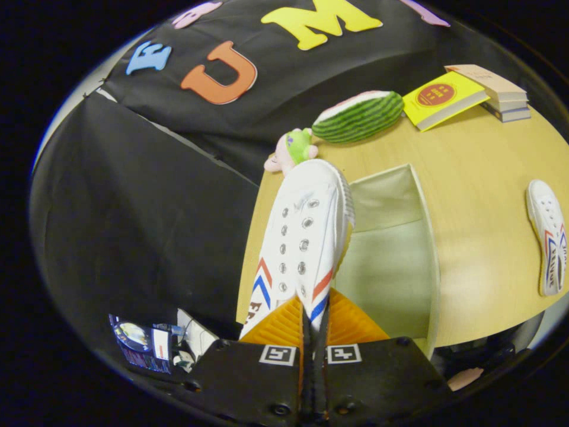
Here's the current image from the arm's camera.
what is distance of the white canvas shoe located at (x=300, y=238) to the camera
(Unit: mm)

approx. 143 mm

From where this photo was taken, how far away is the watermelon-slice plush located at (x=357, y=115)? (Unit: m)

approx. 0.432 m

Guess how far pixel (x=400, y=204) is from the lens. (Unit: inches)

approx. 10.6 in

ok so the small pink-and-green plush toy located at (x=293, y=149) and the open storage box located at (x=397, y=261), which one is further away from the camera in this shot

the small pink-and-green plush toy

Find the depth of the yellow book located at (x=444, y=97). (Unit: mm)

approx. 283 mm

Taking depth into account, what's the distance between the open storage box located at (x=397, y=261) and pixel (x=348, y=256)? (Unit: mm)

approx. 105 mm

